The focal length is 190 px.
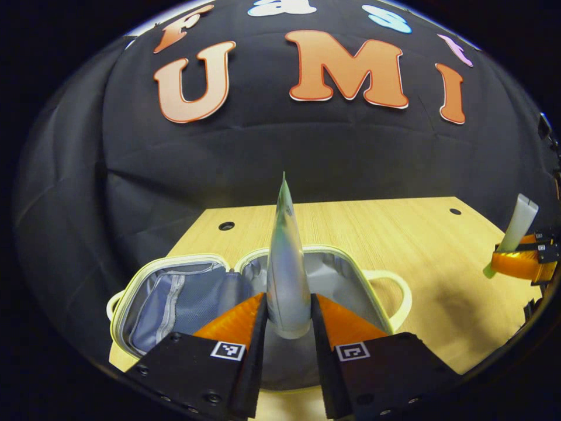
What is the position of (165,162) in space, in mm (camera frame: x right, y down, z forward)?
(-426, -199, 574)

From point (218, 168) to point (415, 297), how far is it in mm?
694

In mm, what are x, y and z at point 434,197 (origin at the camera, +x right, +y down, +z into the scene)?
(723, -73, 662)

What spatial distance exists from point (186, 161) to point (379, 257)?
688mm

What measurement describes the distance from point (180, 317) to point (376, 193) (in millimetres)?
746

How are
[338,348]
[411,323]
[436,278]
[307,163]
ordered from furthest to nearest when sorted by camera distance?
[307,163]
[436,278]
[411,323]
[338,348]

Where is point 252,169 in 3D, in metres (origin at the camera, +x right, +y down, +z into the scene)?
(-0.092, -0.154, 0.598)

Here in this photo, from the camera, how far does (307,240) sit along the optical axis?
516 millimetres

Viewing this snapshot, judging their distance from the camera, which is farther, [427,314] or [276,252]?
[427,314]

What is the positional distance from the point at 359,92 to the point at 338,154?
0.25 metres

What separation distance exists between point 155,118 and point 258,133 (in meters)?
0.39

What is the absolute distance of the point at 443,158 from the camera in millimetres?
506

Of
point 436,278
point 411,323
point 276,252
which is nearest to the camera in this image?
point 276,252

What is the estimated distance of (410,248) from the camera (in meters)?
0.42

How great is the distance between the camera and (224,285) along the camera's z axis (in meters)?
0.31

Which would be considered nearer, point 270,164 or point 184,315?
point 184,315

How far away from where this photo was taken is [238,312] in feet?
0.34

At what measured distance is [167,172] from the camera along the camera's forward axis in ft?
1.96

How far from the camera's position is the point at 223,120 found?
496 mm

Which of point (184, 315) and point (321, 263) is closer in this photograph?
point (184, 315)

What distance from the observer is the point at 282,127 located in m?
0.51

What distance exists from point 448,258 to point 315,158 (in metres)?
0.54

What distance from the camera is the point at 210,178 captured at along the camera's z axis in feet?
2.03
